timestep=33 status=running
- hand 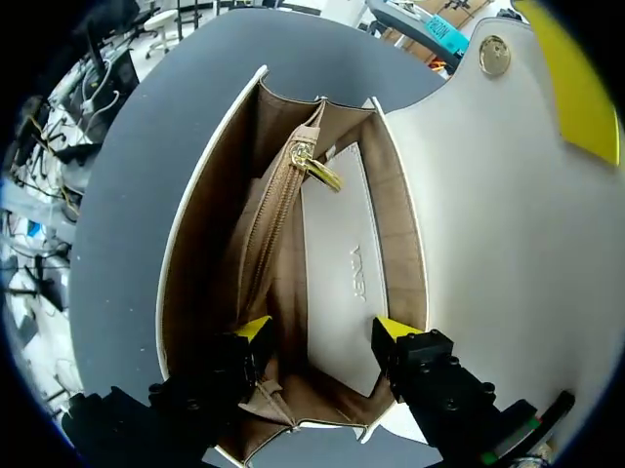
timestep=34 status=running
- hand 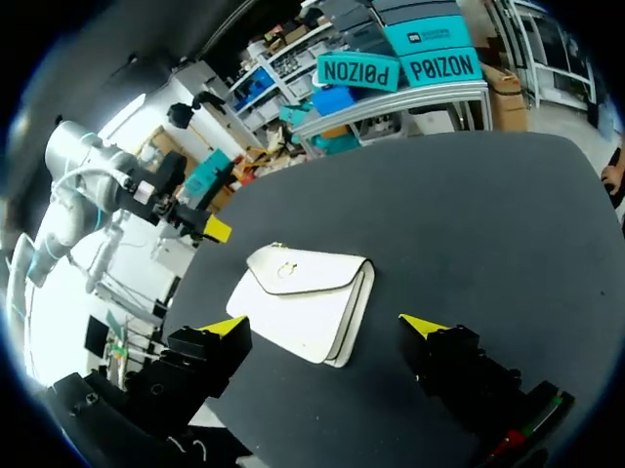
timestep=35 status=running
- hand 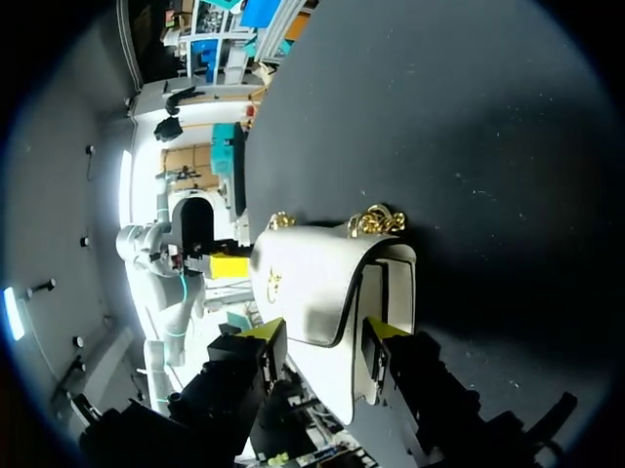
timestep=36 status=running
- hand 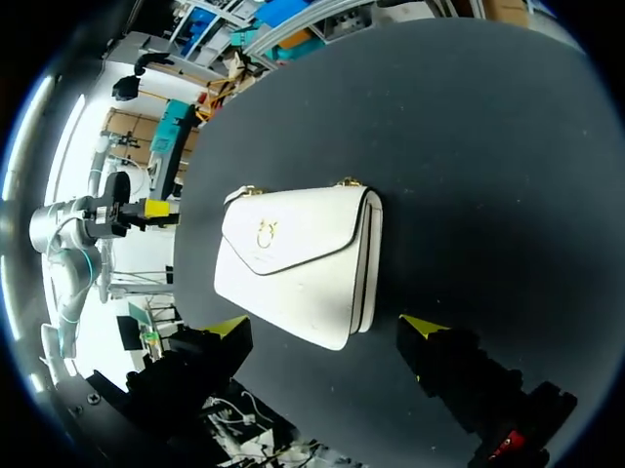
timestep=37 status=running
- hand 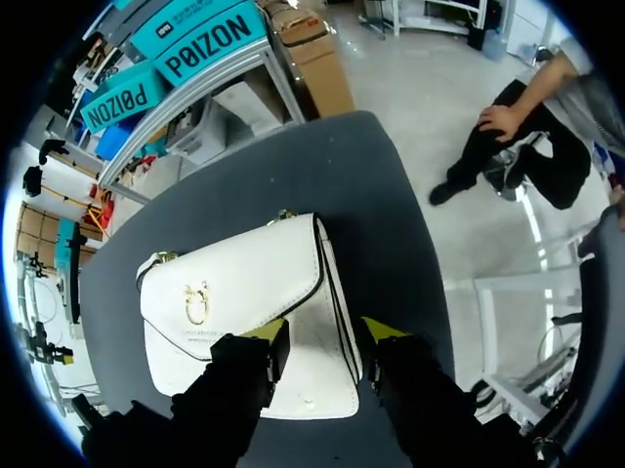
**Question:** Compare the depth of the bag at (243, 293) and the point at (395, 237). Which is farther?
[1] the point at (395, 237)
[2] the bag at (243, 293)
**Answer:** 1

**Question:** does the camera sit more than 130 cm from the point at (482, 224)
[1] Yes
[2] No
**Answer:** 2

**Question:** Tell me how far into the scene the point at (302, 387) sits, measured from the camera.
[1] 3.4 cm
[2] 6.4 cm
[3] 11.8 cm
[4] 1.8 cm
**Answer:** 3

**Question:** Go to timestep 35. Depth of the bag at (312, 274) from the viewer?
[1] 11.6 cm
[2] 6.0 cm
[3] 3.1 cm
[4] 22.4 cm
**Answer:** 1

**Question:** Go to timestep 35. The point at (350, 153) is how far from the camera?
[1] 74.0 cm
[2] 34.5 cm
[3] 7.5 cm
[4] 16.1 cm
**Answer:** 4

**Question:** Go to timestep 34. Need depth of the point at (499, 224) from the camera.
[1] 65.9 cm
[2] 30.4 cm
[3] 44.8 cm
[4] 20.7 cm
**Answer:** 4

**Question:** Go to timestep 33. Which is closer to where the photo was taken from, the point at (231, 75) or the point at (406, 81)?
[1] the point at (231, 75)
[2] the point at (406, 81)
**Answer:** 1

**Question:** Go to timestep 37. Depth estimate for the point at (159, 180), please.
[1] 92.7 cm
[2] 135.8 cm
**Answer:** 2

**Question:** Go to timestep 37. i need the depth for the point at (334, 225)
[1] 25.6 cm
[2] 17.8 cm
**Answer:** 2

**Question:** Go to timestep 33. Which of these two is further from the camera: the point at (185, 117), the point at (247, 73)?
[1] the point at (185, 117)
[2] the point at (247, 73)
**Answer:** 2

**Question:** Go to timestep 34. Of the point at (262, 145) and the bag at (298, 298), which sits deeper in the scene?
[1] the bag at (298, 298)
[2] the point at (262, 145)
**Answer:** 2

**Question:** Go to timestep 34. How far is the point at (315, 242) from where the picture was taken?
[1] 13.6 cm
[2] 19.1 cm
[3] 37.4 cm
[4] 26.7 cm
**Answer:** 3

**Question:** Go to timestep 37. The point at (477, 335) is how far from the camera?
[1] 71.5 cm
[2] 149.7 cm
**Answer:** 1

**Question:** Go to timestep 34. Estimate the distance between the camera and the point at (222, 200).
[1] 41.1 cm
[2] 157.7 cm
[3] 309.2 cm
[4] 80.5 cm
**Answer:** 3

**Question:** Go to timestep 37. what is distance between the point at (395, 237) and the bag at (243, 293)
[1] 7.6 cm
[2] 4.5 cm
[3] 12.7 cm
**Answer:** 3

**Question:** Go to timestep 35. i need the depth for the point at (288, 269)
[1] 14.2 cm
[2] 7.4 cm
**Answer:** 1

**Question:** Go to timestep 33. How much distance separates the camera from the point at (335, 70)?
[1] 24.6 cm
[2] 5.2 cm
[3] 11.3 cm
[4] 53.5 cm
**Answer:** 1

